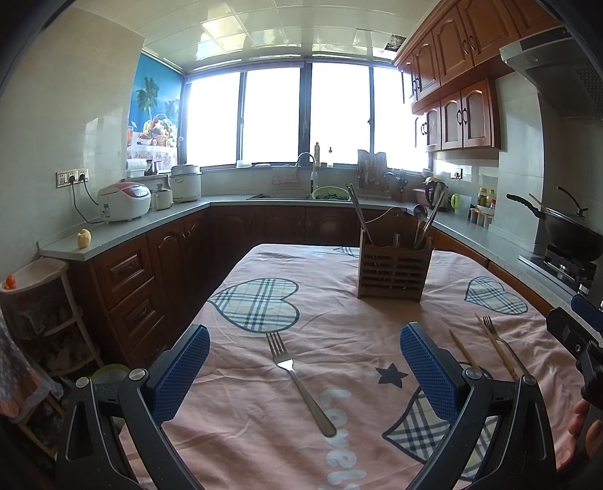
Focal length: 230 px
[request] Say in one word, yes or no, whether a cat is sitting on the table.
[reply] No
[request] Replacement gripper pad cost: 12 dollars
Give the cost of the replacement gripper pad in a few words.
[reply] 12 dollars
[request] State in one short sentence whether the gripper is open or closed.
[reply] The gripper is open.
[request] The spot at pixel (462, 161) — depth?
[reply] 150.2 centimetres
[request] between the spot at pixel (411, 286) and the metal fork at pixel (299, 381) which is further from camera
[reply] the spot at pixel (411, 286)
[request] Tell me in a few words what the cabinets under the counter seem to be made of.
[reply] Dark brown wood
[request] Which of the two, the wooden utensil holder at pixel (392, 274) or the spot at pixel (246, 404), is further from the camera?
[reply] the wooden utensil holder at pixel (392, 274)
